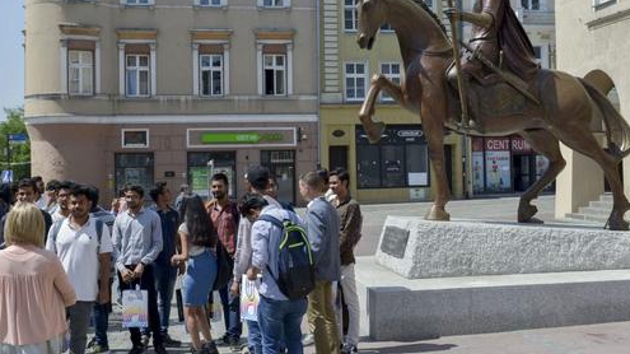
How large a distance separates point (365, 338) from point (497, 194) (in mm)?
32229

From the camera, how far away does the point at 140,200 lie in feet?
26.1

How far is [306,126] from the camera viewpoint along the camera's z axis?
34.5 metres

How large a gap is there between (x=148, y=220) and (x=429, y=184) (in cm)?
3023

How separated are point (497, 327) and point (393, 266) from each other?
5.03 ft

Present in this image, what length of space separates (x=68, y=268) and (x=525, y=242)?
16.4ft

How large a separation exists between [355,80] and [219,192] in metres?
28.9

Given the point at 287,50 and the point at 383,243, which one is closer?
the point at 383,243

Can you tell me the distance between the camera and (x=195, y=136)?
1312 inches

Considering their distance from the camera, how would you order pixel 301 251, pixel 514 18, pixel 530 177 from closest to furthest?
pixel 301 251
pixel 514 18
pixel 530 177

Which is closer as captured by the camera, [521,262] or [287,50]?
[521,262]

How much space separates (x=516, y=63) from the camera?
29.8 feet

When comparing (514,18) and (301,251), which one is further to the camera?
(514,18)

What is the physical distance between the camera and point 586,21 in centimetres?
1880

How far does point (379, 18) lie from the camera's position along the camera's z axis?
8.80 meters

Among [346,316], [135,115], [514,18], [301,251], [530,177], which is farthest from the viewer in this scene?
[530,177]

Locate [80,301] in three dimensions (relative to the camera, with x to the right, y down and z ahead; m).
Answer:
(-2.16, 1.15, 6.93)

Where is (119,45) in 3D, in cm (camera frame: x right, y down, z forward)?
(-851, -572, 3264)

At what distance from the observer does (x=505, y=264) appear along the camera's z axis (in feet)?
28.0

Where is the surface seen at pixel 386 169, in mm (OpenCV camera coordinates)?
(3517, -344, 36643)

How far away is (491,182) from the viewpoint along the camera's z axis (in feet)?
128

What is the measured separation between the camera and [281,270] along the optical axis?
5.58 meters

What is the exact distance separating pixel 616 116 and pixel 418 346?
4320 mm
